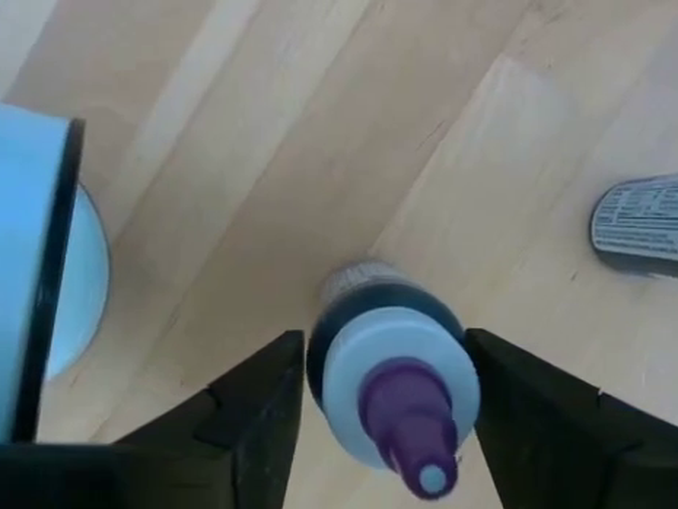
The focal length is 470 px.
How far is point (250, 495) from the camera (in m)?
0.066
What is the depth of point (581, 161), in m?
0.169
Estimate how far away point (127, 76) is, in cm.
16.7
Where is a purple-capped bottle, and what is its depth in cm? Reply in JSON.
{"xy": [391, 374], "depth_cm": 7.6}
